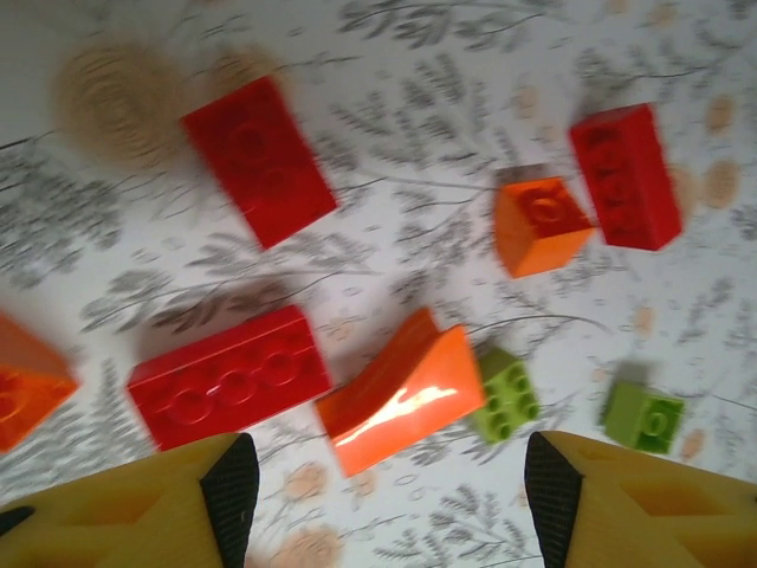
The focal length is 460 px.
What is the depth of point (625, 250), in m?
0.243
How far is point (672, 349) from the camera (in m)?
0.271
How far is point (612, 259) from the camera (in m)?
0.241
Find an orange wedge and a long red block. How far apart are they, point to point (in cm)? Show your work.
Orange wedge: pixel (402, 391), depth ~ 17.3 cm
Long red block: pixel (231, 376), depth ~ 15.9 cm
Difference in the image plane ~ 6.1 cm
Depth difference = 17.3 - 15.9 = 1.4 cm
Straight-line distance = sqrt(difference in the image plane**2 + depth difference**2) = sqrt(6.1**2 + 1.4**2) = 6.3 cm
